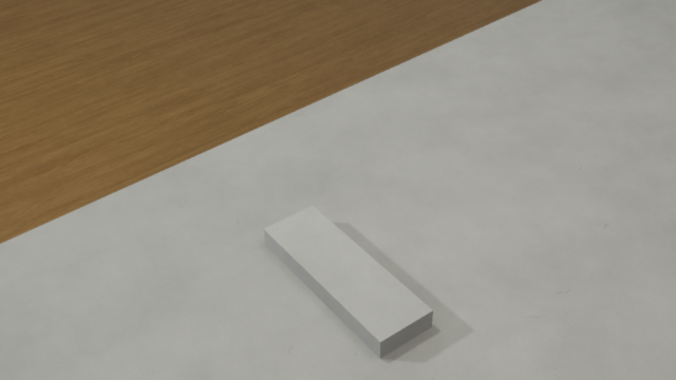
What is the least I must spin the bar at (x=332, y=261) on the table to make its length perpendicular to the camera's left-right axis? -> 35 degrees.
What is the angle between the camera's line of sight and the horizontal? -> 38 degrees.
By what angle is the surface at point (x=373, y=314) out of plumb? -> 90 degrees.
